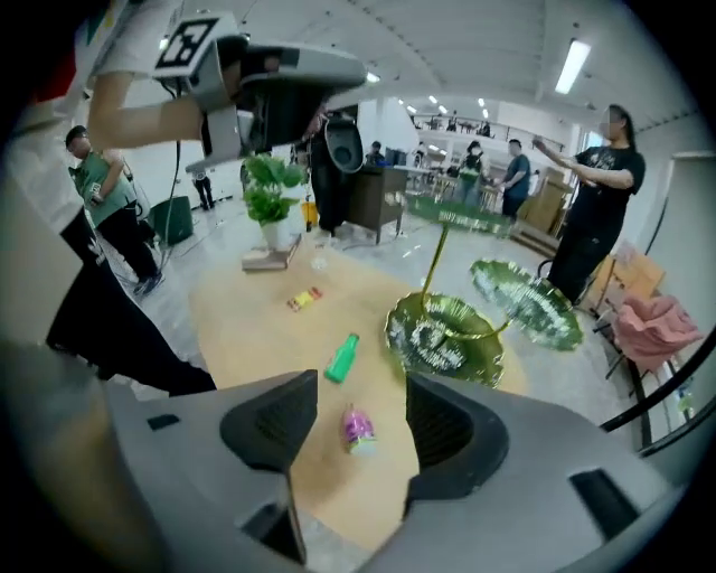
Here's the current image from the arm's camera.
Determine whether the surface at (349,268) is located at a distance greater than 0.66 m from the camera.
No
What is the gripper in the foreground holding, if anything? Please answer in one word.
Nothing
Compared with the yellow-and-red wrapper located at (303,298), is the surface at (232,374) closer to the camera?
Yes
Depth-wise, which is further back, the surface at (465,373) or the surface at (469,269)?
surface at (469,269)
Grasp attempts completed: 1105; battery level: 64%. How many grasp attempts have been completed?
A total of 1105 grasp attempts have been completed.
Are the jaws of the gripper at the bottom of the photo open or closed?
Open
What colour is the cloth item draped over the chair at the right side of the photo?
Pink
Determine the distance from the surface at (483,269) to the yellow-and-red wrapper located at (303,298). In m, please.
0.393
